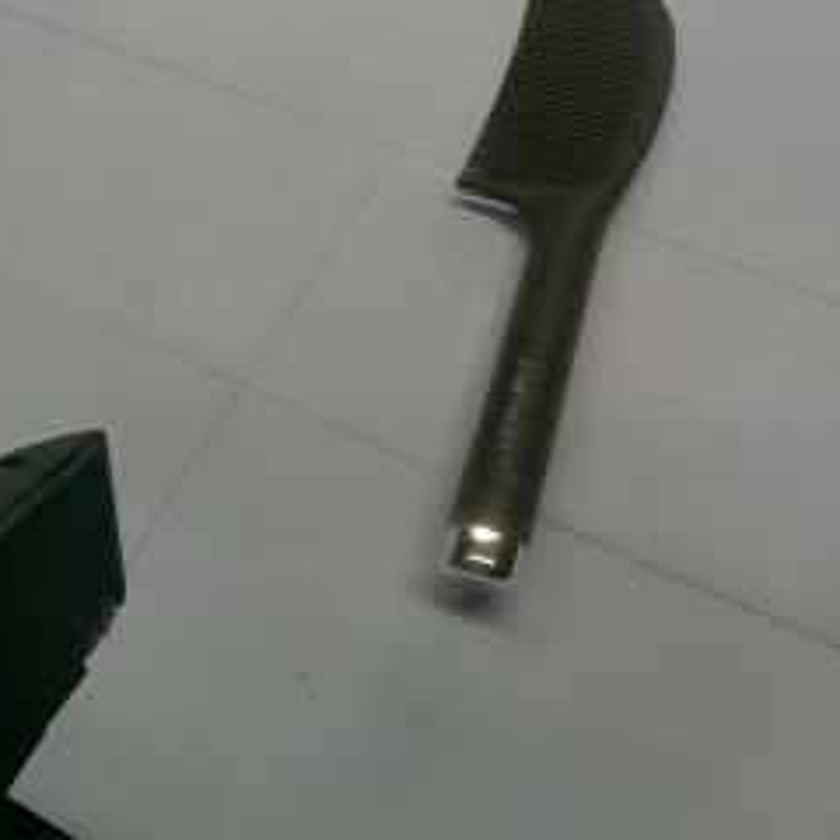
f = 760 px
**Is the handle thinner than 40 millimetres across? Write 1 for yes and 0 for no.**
1

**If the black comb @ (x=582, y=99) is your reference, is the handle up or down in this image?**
down

